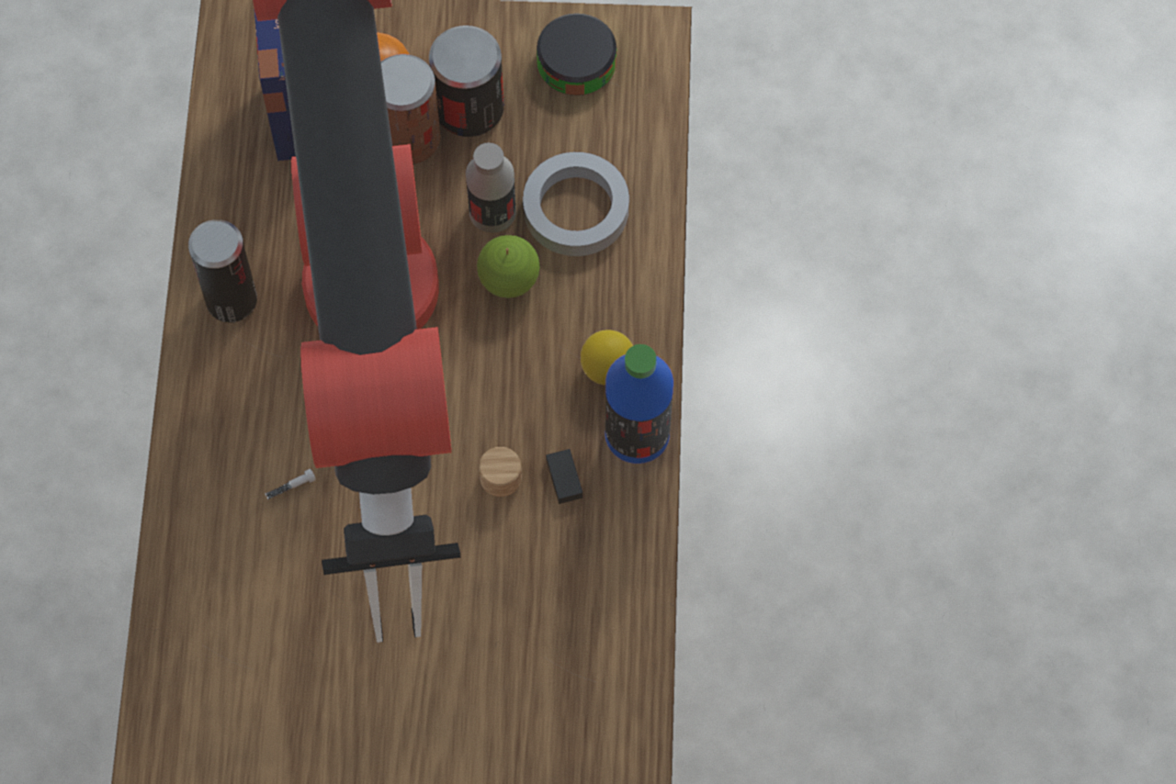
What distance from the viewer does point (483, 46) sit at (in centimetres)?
268.8

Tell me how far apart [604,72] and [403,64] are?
229 millimetres

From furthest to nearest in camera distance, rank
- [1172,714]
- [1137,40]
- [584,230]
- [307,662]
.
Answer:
[1137,40]
[1172,714]
[584,230]
[307,662]

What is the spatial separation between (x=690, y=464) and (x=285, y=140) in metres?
0.885

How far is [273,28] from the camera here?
8.623 feet

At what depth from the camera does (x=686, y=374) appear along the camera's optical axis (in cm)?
344.8

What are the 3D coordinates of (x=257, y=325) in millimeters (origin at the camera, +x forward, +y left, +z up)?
(2682, 338, 68)

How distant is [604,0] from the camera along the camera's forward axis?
368.0 cm

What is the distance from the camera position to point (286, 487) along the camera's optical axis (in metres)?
2.601

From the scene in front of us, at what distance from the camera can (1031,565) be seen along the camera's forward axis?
131.52 inches

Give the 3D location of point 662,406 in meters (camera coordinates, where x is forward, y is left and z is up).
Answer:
(2.511, -0.072, -0.014)

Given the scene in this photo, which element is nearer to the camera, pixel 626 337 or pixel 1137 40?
pixel 626 337

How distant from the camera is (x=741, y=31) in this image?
3.659m

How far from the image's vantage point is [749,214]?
3.543 metres

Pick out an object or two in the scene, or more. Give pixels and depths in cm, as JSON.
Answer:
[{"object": "bottle", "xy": [491, 189], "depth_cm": 264.4}, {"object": "can", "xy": [223, 271], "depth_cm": 257.3}]

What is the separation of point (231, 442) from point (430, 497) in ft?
0.688

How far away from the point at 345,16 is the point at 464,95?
514 millimetres

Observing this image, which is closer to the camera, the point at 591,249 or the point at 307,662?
the point at 307,662
